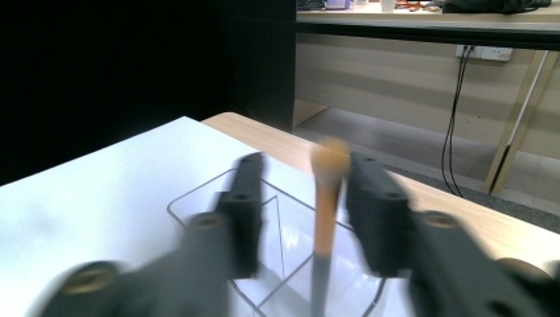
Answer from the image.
**Estimate the true distance between the spot at pixel [403, 115] and the point at pixel [180, 205]. I need it in inches. No need to be exact. Leave out the unit.**
54

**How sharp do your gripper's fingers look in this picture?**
Blurry and out of focus

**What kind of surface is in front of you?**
It is a white surface with thin dark lines on it, beside a light wood-coloured edge.

**What is the depth value of the point at pixel [180, 205]? I need it in inches. No need to be exact. Leave out the unit.**
7

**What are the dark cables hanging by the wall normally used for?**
They are normally used to carry electrical power or signals to devices.

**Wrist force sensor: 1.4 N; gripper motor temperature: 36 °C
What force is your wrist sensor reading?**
1.4 N

